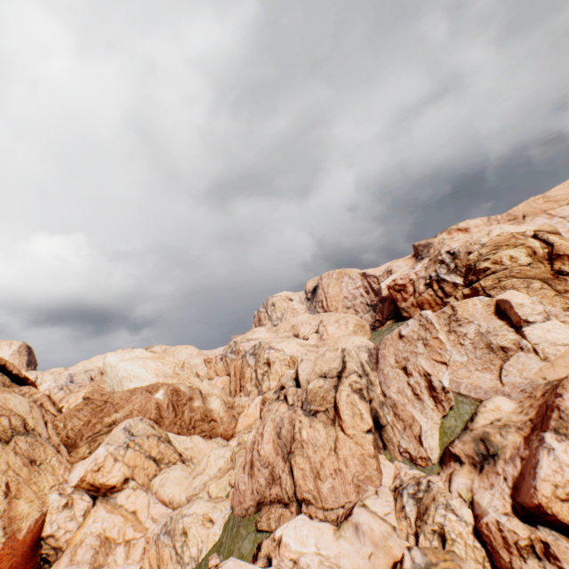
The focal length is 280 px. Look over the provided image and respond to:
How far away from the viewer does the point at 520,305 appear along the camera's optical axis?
54.7ft

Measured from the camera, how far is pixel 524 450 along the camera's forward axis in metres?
11.6

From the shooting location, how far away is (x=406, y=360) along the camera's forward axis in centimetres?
1872

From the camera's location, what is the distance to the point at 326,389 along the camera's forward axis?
19.8m

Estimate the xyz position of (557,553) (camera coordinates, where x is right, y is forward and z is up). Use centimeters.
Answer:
(871, 906, -857)

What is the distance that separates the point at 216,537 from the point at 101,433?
80.8ft

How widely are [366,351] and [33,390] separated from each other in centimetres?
4458

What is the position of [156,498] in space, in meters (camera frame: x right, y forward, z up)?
(-13.46, 29.81, -22.41)

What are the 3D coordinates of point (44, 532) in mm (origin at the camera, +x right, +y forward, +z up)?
(-22094, 26234, -22914)

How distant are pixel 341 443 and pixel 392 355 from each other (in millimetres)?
6698

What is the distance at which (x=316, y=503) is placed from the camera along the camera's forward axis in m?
16.6

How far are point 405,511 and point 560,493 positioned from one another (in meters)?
6.29

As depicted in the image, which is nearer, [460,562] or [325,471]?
[460,562]

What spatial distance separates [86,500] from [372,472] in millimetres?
29608

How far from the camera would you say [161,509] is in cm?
2839

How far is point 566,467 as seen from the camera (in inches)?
380

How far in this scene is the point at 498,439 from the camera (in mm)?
13031

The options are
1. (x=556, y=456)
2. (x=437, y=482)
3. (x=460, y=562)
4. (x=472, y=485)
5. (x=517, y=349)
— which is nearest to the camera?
(x=556, y=456)

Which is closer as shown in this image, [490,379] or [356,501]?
[356,501]

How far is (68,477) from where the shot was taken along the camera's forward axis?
30922 millimetres

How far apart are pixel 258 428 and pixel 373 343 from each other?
5322cm

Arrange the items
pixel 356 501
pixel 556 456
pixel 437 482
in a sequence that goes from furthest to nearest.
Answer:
pixel 356 501, pixel 437 482, pixel 556 456

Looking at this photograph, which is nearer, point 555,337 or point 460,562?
point 460,562
